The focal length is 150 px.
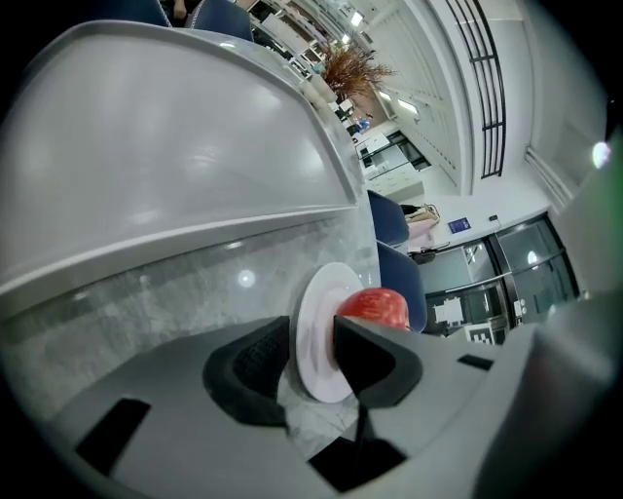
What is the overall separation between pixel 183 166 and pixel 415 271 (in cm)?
68.3

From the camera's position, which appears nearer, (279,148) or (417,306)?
(279,148)

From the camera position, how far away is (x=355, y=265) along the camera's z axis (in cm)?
24.1

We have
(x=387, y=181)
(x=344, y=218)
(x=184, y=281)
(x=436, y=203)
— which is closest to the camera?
(x=184, y=281)

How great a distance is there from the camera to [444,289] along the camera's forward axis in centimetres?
234.4

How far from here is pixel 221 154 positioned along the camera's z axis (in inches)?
3.57

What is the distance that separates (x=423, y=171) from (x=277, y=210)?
509.7 centimetres

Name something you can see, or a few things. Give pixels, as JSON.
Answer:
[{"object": "apple", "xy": [375, 306]}]

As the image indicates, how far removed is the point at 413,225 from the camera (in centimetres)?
257.8

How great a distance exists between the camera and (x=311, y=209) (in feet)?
0.53

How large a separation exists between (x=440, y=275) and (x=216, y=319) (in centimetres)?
382.5

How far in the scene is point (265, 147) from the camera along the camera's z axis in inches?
5.09

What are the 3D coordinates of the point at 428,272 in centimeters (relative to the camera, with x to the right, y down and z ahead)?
(263.9, 56.1, 273.6)

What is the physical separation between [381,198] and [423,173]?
13.638ft

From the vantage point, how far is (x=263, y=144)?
0.421ft

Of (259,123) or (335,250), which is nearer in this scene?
(259,123)

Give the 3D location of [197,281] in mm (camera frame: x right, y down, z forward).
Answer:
(-64, 19, 71)

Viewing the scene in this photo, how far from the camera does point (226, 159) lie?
93 millimetres
